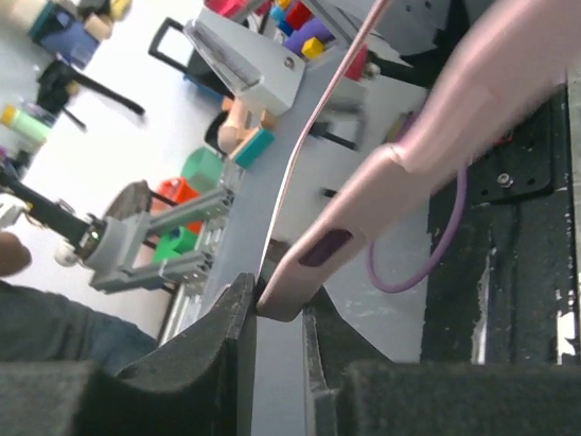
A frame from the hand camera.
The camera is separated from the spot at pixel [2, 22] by 248.6 centimetres.
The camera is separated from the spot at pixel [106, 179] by 242.1 centimetres.
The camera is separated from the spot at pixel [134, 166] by 252.3 centimetres.
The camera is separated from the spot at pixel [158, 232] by 92.8 centimetres.
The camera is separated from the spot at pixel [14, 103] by 242.8 centimetres.
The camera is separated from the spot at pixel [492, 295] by 36.0 centimetres.
